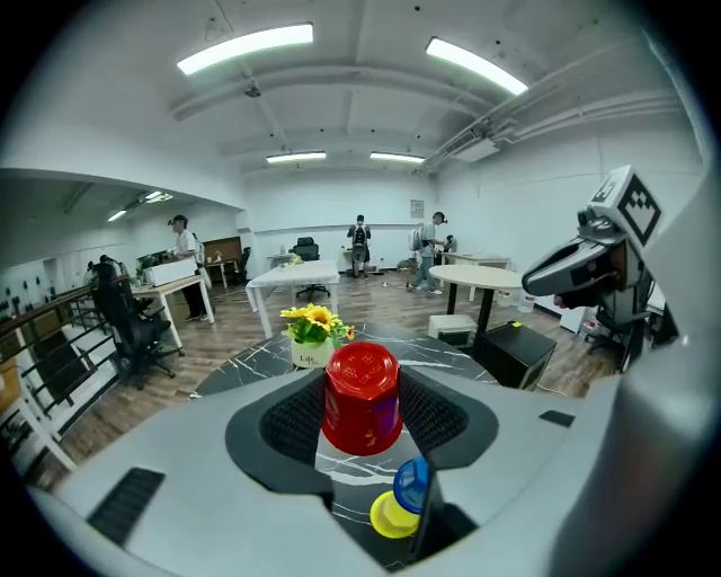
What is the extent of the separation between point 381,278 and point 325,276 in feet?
10.767

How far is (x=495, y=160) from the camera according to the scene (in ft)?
8.336

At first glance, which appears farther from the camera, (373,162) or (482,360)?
(373,162)

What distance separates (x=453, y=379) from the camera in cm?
6.8

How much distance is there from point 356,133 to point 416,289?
3836mm

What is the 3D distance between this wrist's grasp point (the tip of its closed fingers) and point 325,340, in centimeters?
36.5

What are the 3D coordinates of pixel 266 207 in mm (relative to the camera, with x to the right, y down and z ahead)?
(-2701, -2303, 4326)

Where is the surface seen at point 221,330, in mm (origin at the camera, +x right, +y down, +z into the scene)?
(-1970, 625, 2000)

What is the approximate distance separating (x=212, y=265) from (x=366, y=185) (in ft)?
16.722

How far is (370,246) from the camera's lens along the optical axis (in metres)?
5.167

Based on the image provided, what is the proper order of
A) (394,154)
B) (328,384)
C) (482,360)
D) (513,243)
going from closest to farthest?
(328,384) → (482,360) → (513,243) → (394,154)

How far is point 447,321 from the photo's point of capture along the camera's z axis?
1.638 meters

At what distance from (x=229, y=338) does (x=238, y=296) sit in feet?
6.536

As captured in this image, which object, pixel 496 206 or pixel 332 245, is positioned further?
pixel 332 245

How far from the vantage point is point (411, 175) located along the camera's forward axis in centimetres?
466.5

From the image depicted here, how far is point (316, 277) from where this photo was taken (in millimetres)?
1509

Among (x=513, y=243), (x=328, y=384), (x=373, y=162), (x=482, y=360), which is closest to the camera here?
(x=328, y=384)

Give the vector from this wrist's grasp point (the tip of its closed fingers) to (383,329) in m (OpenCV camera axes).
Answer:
(0.086, 0.114, 0.544)

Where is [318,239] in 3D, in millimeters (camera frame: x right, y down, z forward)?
(-1228, -1420, 4889)

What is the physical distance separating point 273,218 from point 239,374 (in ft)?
16.806

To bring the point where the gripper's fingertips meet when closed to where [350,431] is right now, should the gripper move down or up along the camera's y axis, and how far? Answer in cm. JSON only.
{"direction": "down", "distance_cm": 3.9}

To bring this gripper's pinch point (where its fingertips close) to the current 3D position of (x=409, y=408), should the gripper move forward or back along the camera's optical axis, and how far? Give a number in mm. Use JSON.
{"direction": "back", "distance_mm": 30}

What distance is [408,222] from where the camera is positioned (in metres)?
5.095

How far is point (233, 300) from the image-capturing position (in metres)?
3.203

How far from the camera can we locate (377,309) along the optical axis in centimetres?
271.6

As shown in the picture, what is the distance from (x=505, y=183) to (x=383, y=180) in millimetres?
3270

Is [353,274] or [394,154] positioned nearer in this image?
[394,154]
